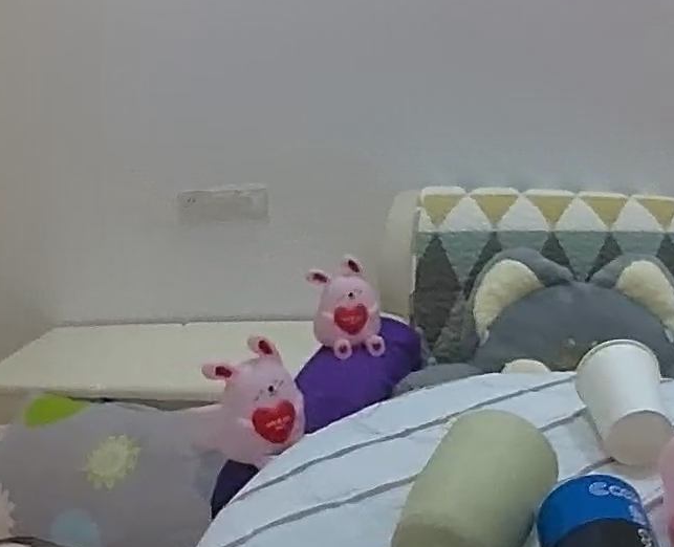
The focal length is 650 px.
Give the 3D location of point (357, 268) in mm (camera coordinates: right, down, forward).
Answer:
(35, -8, 1090)

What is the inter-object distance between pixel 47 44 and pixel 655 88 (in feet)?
4.92

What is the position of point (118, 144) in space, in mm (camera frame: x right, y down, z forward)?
(-565, -353, 1594)

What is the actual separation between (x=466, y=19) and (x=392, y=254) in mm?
520

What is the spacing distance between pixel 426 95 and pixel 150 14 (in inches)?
28.18

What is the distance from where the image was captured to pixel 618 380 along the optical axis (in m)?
0.45

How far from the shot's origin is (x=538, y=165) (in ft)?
4.25

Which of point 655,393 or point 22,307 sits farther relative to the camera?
point 22,307

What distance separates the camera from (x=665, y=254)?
3.574 ft

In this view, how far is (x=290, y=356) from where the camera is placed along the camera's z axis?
1.36 metres

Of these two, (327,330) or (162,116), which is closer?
(327,330)

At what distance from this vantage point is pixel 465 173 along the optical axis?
1350 millimetres

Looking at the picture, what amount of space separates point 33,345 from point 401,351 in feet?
3.74

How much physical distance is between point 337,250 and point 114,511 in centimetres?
75.8

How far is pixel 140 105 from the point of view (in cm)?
154.5

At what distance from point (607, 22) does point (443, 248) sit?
22.97 inches

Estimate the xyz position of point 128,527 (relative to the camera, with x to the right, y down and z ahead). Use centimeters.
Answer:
(-37.2, 41.2, 100.8)

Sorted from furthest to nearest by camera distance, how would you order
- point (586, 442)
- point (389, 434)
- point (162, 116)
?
point (162, 116), point (389, 434), point (586, 442)

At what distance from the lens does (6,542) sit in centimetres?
108.2

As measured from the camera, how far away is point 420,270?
122.4 cm

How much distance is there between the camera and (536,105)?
126.5 cm

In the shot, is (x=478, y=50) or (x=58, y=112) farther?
(x=58, y=112)

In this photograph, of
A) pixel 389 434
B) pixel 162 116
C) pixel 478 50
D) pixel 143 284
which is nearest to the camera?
pixel 389 434
